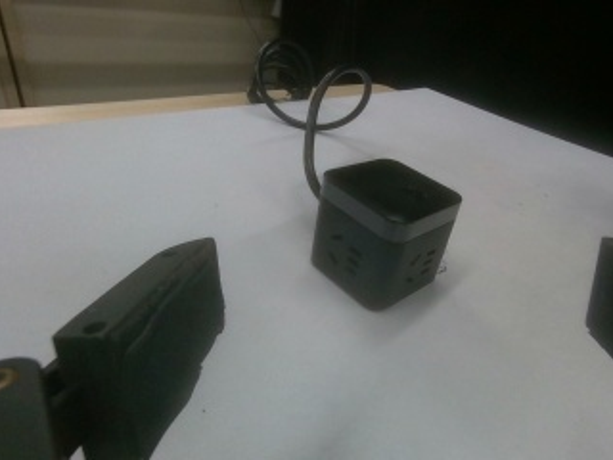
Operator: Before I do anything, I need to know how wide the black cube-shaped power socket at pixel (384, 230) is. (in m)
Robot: Around 0.075 meters.
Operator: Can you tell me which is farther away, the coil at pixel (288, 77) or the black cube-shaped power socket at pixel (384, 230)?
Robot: The coil.
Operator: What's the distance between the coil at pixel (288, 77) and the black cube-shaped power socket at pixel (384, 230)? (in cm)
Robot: Around 41.5 centimeters.
